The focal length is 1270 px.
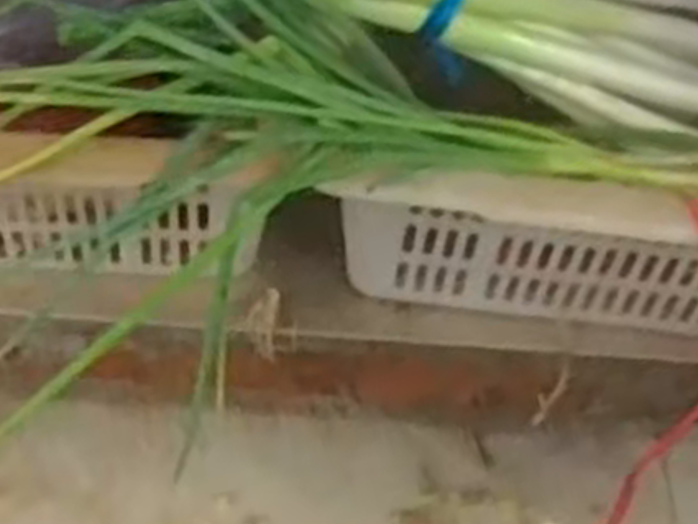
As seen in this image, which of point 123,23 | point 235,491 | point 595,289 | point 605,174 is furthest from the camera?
point 235,491

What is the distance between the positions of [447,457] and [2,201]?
18.34 inches

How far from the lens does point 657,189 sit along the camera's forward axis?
702 millimetres

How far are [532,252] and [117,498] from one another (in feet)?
1.401

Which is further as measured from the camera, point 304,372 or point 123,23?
point 304,372

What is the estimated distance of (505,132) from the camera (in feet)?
2.404

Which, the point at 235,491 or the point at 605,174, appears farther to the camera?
the point at 235,491

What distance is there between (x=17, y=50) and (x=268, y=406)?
38.7 cm

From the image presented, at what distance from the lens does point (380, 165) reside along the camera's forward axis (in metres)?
0.686

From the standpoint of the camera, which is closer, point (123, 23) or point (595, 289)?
point (123, 23)

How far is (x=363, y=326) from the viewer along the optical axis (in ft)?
2.675

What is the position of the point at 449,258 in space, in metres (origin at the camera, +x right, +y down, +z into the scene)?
(0.060, -0.003, 0.776)

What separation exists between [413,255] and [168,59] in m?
0.207

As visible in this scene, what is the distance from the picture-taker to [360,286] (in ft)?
2.669

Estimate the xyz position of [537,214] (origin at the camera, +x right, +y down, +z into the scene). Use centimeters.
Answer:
(10.1, -2.6, 69.3)

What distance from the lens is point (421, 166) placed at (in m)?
0.683

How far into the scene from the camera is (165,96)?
2.180ft

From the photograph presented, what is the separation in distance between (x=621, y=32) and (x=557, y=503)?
41.7cm

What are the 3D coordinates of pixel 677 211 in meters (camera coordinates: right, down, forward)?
(0.174, -0.028, 0.690)

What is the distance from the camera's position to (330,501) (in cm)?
104.5

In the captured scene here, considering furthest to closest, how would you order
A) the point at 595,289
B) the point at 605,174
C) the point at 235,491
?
the point at 235,491 → the point at 595,289 → the point at 605,174

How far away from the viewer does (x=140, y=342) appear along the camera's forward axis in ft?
2.705

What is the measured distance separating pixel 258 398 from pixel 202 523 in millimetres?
117
